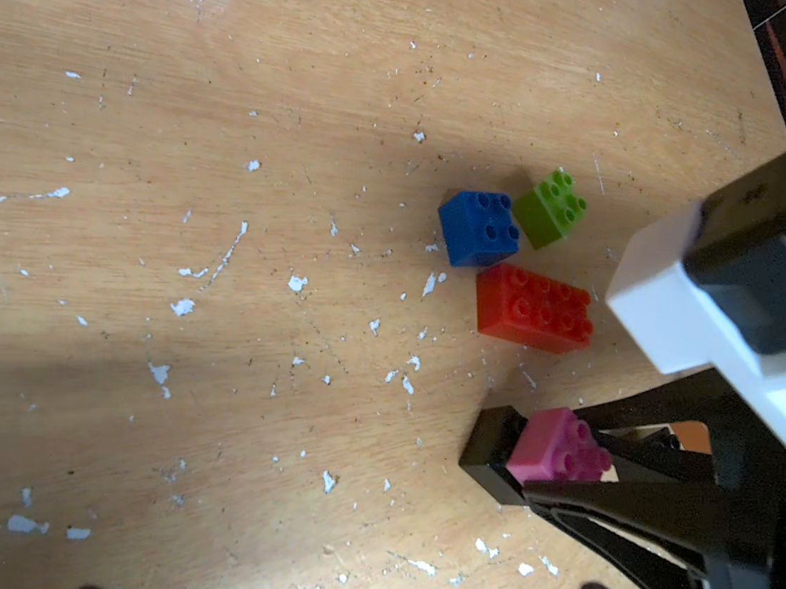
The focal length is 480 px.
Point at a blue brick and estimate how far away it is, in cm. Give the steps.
Pixel: (478, 224)
Edges: (443, 236), (511, 219)
Size in the image = sqrt((511 - 443)^2 + (236 - 219)^2) = 70 px
Real size ≈ 3.7 cm
Distance from the camera = focal length * real size / size in the image = 480 * 3.7 / 70 = 25.4 cm
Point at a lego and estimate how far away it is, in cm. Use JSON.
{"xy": [529, 310], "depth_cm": 24.1}
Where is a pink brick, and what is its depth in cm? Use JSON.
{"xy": [558, 454], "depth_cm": 18.9}
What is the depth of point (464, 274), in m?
0.257
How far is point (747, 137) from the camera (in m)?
0.491
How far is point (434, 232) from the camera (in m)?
0.254
